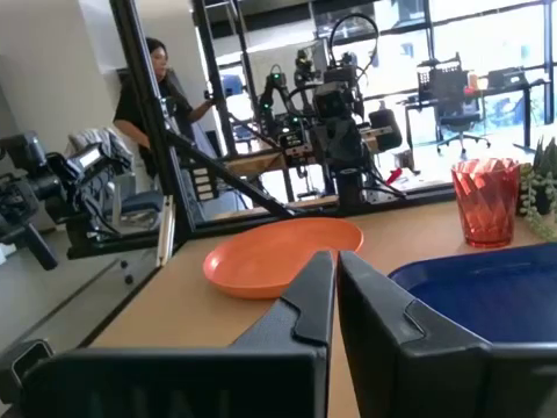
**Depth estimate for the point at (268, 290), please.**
I'd say 21.0 in.

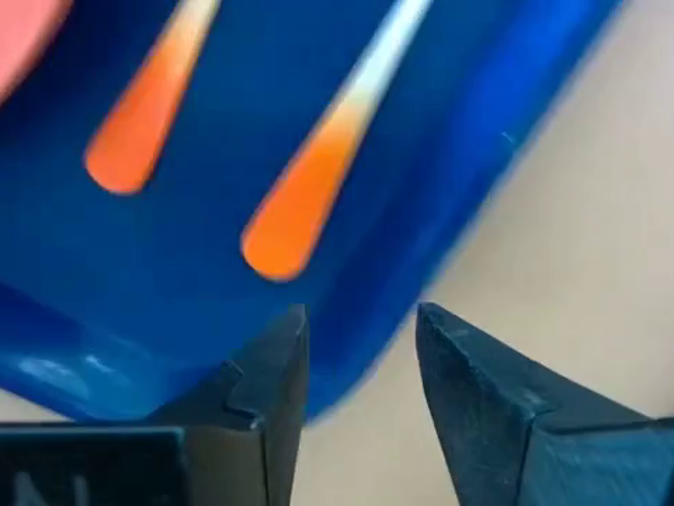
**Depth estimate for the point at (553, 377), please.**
I'd say 2.8 in.

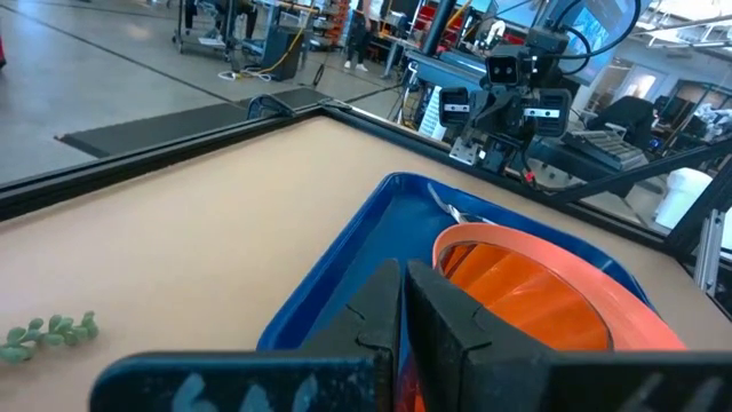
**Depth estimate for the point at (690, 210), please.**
I'd say 26.0 in.

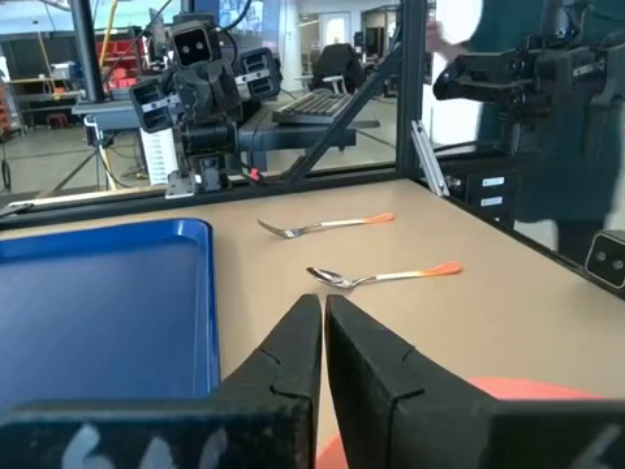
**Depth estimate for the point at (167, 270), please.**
I'd say 20.3 in.

